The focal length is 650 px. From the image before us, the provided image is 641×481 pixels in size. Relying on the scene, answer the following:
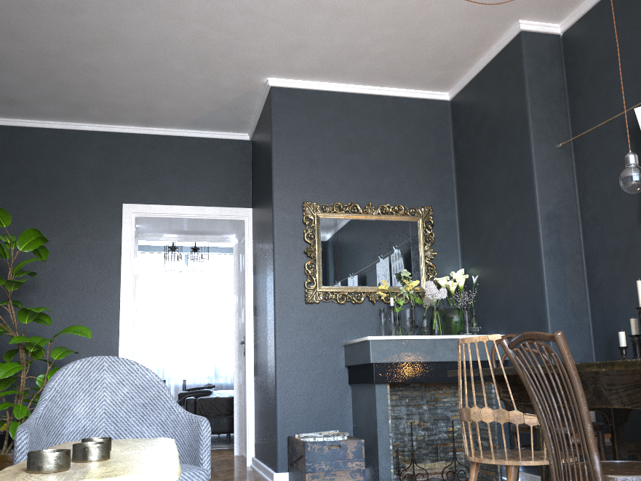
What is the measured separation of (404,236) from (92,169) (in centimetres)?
280

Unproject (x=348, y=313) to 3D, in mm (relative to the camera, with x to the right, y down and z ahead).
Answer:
(206, 541, 4781)

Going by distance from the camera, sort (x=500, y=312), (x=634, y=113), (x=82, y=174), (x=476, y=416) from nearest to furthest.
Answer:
1. (x=476, y=416)
2. (x=634, y=113)
3. (x=500, y=312)
4. (x=82, y=174)

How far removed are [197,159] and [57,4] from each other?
6.98 feet

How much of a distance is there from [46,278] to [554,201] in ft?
13.3

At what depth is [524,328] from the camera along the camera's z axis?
417cm

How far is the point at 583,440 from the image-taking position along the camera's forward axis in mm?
1842

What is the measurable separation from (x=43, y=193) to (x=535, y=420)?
4.61 m

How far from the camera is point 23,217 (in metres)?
5.47

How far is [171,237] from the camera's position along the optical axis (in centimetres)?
664

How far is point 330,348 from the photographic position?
4.69 meters

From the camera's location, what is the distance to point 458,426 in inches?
187

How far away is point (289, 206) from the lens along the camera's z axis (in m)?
4.85

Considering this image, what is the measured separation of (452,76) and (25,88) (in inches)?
131

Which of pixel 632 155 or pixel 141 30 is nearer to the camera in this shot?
pixel 632 155

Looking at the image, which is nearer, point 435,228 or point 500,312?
point 500,312

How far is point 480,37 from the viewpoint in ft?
14.8

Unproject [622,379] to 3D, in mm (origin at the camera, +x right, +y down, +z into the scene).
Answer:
(1071, 493, 2274)

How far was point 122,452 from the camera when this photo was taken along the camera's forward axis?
1.37 meters

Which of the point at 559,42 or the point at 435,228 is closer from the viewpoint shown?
the point at 559,42

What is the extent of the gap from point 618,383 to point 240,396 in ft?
15.3

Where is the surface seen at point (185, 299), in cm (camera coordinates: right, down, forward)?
(-222, 97, 1054)

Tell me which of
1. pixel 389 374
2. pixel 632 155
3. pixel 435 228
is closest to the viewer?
pixel 632 155
